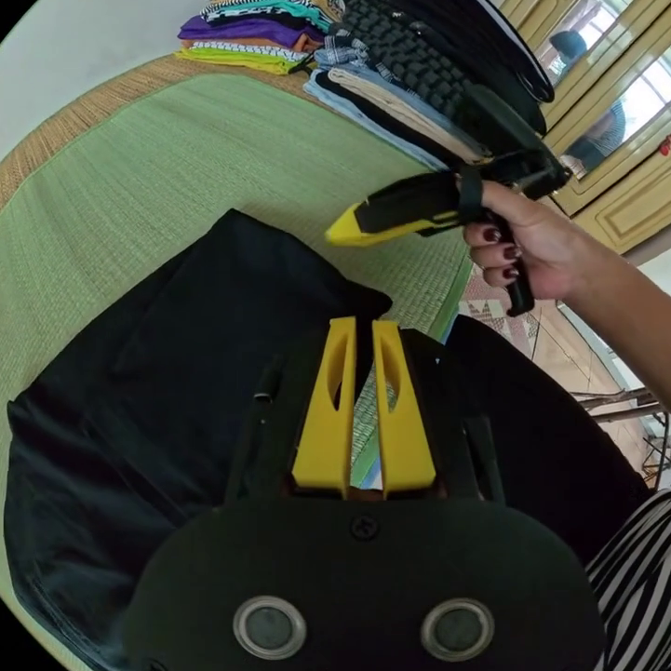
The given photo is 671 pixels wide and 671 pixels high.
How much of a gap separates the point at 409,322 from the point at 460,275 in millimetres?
110

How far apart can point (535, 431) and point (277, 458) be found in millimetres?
275

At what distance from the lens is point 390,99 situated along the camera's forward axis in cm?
35.7

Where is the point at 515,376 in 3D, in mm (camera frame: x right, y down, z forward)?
(201, 48, 253)

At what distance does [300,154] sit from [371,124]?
0.190 metres

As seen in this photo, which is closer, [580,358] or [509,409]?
[509,409]

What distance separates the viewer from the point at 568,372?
1191 mm

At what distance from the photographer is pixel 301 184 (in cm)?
33.5

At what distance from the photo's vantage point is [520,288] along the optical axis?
7.03 inches

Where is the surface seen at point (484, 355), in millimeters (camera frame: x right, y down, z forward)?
(168, 23, 269)

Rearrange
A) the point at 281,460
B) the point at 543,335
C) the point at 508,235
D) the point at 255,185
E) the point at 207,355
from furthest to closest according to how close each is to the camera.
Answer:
the point at 543,335 > the point at 255,185 > the point at 207,355 > the point at 508,235 > the point at 281,460

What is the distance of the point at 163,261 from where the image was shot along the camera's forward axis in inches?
10.31

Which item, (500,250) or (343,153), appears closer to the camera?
(500,250)

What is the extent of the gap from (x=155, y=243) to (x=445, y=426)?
341 millimetres

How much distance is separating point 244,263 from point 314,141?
28.3 cm

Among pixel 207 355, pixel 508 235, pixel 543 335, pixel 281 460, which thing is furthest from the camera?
pixel 543 335

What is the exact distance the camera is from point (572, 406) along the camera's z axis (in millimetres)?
219

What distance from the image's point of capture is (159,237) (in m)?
0.268

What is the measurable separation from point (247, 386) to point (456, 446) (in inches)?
7.61

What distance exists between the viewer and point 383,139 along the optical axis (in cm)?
42.1

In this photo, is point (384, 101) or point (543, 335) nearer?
point (384, 101)

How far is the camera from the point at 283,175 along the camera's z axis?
336 millimetres

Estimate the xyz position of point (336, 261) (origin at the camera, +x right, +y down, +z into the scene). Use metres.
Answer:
(0.000, -0.083, 0.295)
